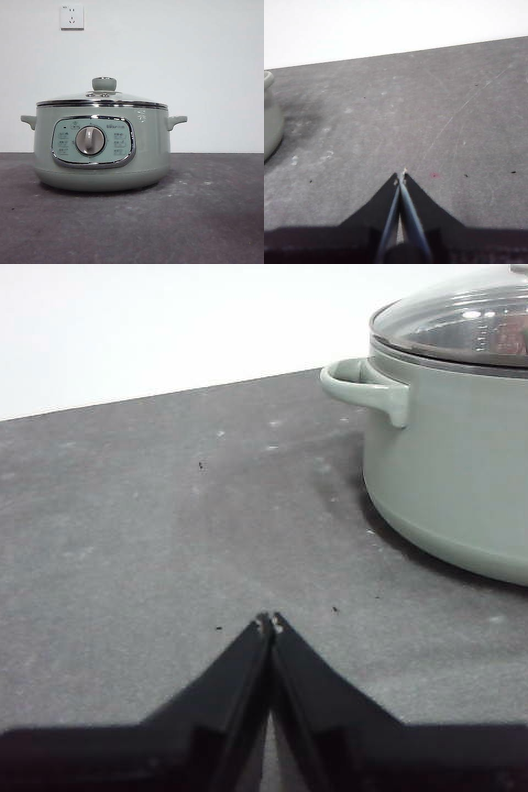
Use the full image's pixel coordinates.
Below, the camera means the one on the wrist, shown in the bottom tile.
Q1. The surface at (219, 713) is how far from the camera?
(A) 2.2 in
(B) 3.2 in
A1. (B) 3.2 in

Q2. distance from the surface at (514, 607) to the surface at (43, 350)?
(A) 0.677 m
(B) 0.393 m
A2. (A) 0.677 m

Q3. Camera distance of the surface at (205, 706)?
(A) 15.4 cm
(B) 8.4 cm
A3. (B) 8.4 cm

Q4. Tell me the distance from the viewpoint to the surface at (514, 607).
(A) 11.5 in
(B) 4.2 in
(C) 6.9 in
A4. (A) 11.5 in

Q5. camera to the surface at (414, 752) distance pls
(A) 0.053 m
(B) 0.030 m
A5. (A) 0.053 m

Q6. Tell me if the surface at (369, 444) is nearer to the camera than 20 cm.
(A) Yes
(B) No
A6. (B) No

